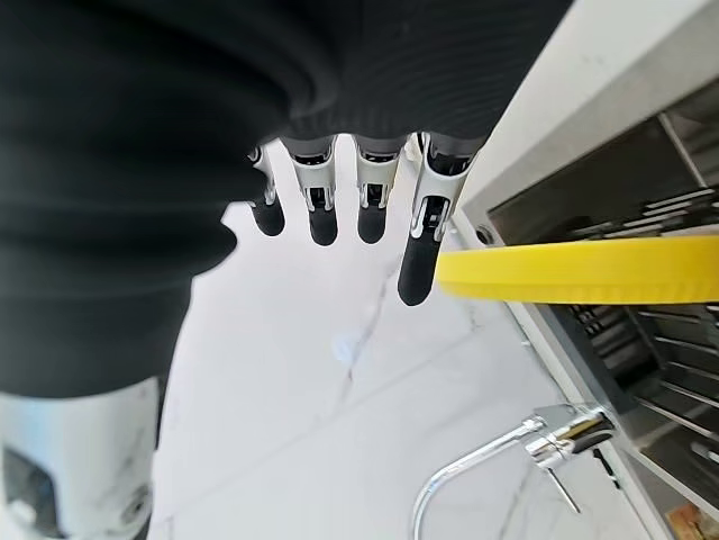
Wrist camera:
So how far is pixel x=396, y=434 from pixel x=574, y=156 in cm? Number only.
49.8
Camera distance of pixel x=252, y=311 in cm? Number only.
59.6
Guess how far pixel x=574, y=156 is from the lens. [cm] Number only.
22.2
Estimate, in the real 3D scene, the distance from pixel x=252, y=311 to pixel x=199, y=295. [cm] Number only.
9.4
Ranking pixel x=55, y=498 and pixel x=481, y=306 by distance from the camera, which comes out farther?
pixel x=481, y=306
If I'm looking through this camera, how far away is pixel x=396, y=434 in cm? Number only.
59.5
